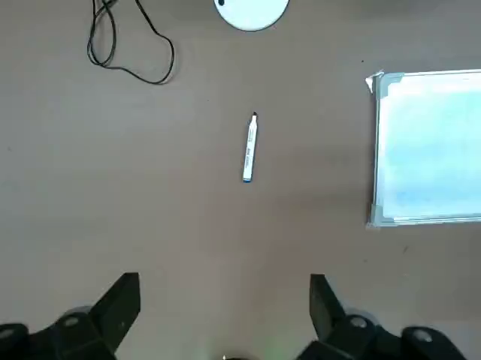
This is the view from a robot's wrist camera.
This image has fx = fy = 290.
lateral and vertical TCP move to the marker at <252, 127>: Right by 2 cm, then up by 11 cm
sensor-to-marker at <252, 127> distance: 57 cm
